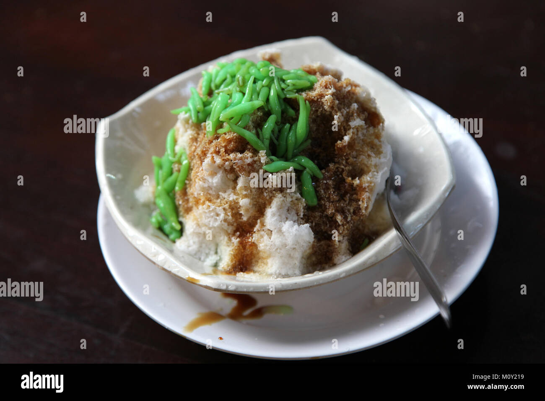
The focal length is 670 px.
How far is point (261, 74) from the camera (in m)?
0.315
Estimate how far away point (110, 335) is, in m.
0.330
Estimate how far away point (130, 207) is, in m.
0.330
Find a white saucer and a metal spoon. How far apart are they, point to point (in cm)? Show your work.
White saucer: at (334, 300), depth: about 31.5 cm
Metal spoon: at (419, 263), depth: about 29.4 cm
Gap across the image: about 4.0 cm
Depth gap = 31.5 - 29.4 = 2.1 cm
Distance = sqrt(gap across the image^2 + depth gap^2) = sqrt(4.0^2 + 2.1^2) = 4.5 cm
